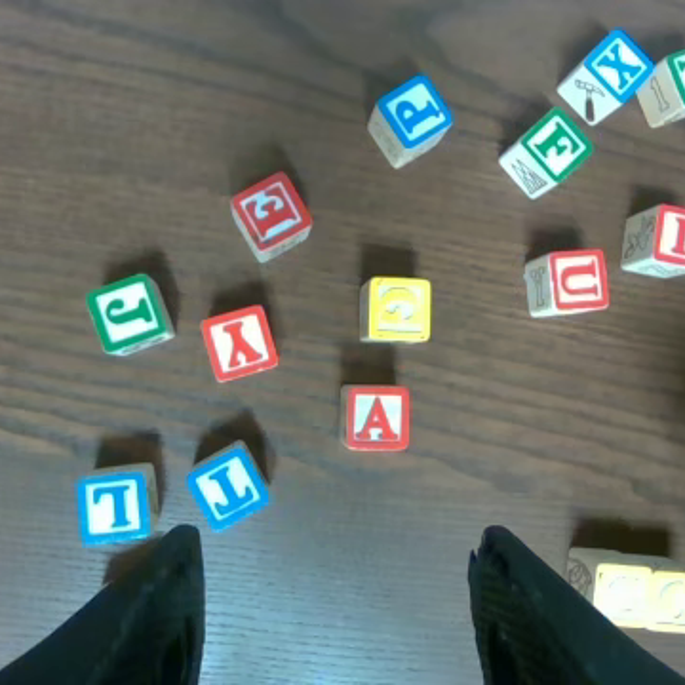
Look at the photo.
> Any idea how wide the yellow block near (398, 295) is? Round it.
3 cm
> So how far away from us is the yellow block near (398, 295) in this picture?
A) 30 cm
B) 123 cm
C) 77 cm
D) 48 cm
A
